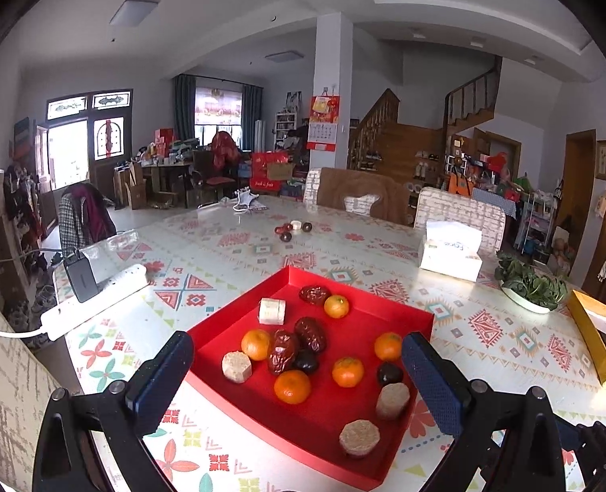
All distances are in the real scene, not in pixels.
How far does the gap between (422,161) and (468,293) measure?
3.622 meters

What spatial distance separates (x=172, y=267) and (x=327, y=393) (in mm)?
370

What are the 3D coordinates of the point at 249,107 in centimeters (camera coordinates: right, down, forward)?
(-151.5, -403.0, 621.9)

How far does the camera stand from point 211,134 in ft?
18.364

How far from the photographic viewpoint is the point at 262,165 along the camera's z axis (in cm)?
284.7

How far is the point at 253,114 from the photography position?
6.436m

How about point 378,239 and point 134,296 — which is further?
point 378,239

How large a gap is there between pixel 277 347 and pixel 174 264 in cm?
32.2

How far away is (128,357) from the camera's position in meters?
0.220

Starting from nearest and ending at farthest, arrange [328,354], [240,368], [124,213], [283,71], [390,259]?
[240,368] → [328,354] → [390,259] → [124,213] → [283,71]

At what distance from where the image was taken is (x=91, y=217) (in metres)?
0.831

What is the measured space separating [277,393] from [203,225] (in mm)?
561

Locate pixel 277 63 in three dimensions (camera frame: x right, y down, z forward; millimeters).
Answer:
(-587, -4495, 4777)

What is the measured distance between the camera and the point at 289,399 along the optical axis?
188 millimetres

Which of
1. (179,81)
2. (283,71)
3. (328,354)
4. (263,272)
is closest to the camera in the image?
(328,354)

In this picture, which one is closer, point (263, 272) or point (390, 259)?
point (263, 272)

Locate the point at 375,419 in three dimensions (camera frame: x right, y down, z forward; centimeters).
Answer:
(6.9, 16.1, 18.2)

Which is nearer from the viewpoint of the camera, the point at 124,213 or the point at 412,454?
the point at 412,454

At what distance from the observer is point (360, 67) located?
405.0cm

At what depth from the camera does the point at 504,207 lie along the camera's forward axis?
2105 mm

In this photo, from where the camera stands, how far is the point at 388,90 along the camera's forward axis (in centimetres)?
402.7

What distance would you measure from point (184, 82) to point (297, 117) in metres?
3.151

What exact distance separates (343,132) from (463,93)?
124.90 inches
